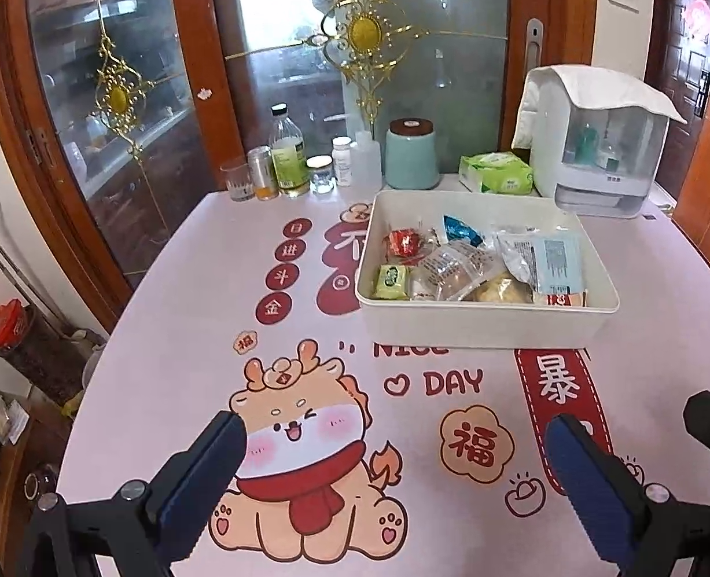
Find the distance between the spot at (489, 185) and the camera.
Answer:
It's about 24.6 in away.
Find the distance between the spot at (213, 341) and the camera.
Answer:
It's about 18.4 in away.
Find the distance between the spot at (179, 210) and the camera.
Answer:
It's about 36.8 in away.
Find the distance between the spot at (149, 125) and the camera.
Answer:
It's about 29.0 in away.
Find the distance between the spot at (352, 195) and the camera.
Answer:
It's about 27.8 in away.
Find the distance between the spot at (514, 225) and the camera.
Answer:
It's about 20.7 in away.
